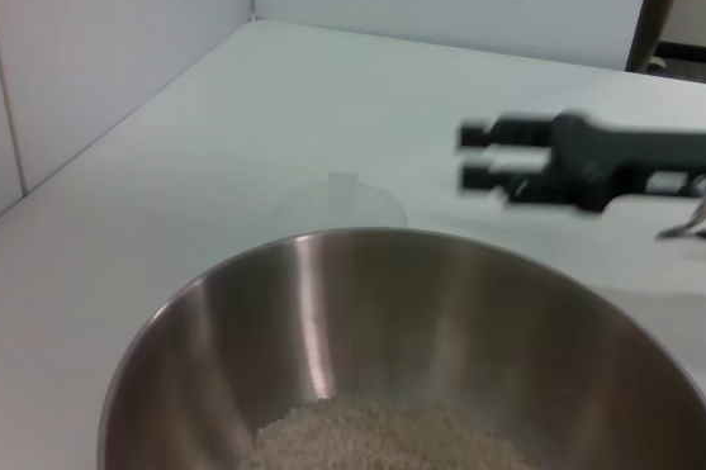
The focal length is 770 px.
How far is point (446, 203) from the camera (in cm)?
55.4
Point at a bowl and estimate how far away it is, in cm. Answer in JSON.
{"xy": [411, 331], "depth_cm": 39.1}
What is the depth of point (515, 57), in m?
0.78
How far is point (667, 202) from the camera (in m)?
0.56
